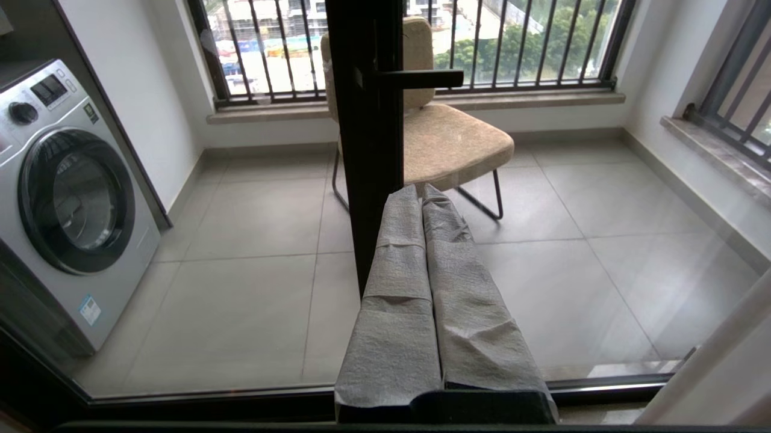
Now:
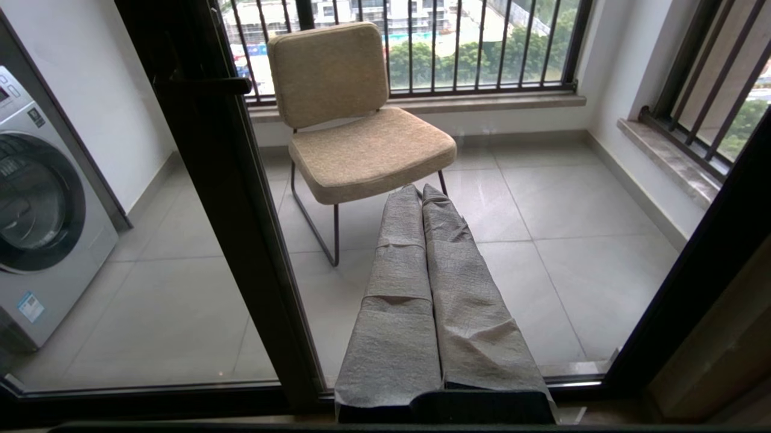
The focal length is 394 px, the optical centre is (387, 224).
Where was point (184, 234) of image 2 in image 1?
[228, 233]
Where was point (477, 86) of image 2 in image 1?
[516, 83]
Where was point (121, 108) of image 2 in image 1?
[159, 104]
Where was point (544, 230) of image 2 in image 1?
[595, 228]
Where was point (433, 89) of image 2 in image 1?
[473, 86]
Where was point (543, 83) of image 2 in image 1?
[582, 80]
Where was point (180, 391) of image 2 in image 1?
[255, 396]
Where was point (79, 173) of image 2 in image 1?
[128, 170]
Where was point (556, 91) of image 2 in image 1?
[594, 89]
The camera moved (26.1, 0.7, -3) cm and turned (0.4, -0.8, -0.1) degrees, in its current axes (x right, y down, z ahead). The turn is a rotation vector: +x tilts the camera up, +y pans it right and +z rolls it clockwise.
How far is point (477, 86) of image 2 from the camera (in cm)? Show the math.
In image 1: (516, 83)
Lens distortion: small
Corrected for the turn = (516, 83) rotated by (-0.4, 0.8, 0.1) degrees = (522, 86)
Parallax in x = 522 - 477 = 45 px
Pixels from centre = 522 - 387 = 135 px
Depth = (focal length * move right - pixels from centre * move ahead) / parallax = (394 * 26.1 - 135 * (-3)) / 45 = (10283.4 - (-405)) / 45 = 10688.4 / 45 = 237.5 cm
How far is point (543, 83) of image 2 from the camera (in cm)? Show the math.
In image 1: (582, 80)
Lens distortion: small
Corrected for the turn = (582, 80) rotated by (-0.4, 0.8, 0.1) degrees = (589, 82)
Parallax in x = 589 - 543 = 46 px
Pixels from centre = 589 - 387 = 202 px
Depth = (focal length * move right - pixels from centre * move ahead) / parallax = (394 * 26.1 - 202 * (-3)) / 46 = (10283.4 - (-606)) / 46 = 10889.4 / 46 = 236.7 cm
